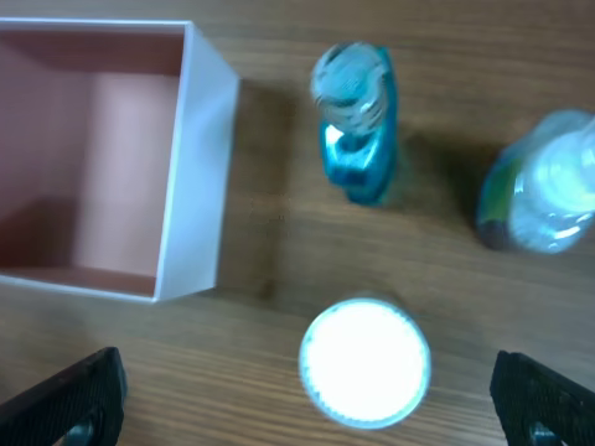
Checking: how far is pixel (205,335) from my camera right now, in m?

0.358m

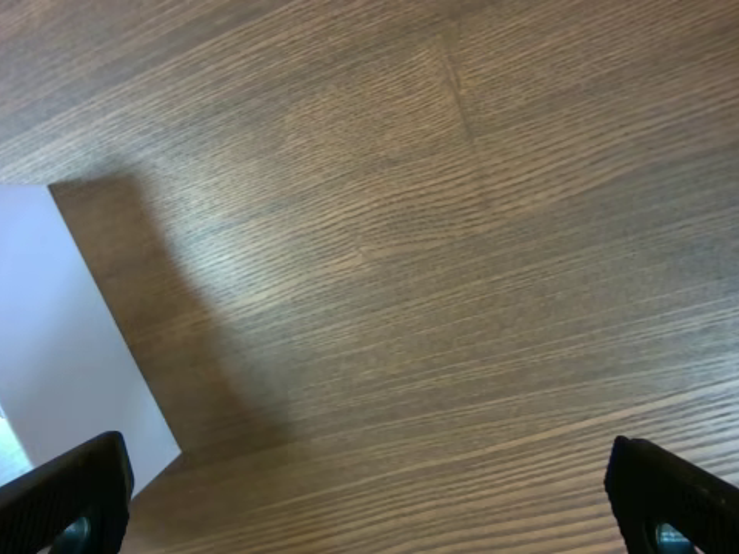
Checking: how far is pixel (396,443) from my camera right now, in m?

0.297m

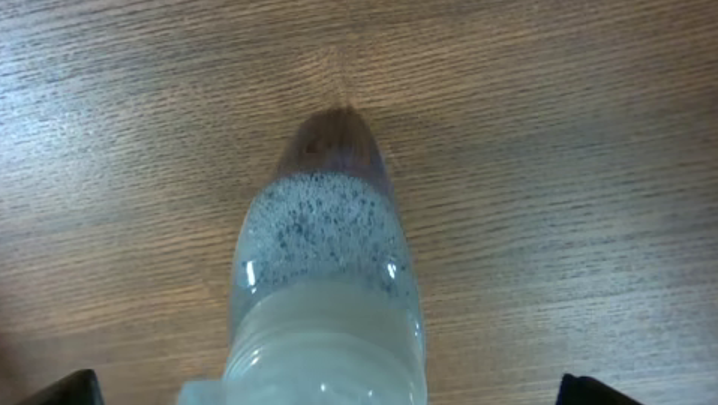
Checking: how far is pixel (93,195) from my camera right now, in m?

0.209m

